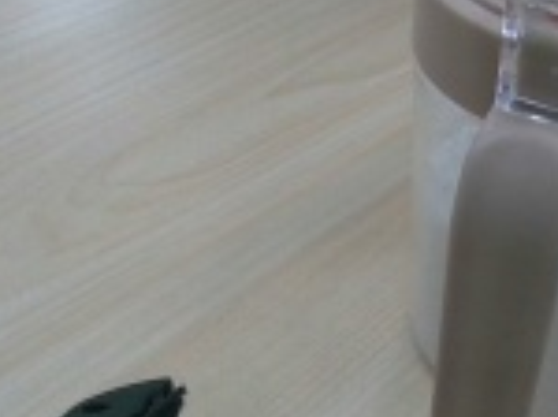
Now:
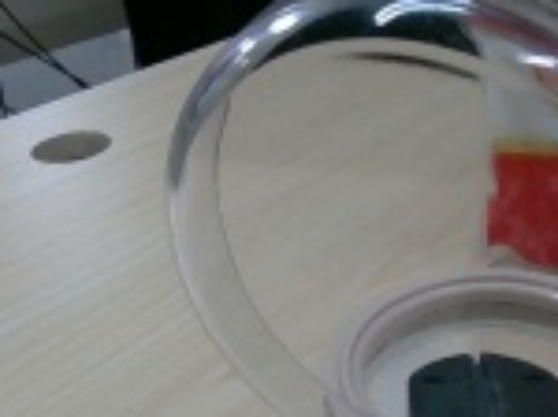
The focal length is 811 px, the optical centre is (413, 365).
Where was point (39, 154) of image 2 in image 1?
out of view
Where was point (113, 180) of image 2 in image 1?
out of view
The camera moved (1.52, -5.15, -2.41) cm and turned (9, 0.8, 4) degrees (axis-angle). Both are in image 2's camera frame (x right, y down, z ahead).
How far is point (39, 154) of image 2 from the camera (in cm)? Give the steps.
Same point in image 1: out of view, so can't triangulate
Depth by eye ≈ 49.6 cm
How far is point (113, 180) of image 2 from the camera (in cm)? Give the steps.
Same point in image 1: out of view, so can't triangulate
Depth by eye ≈ 46.7 cm
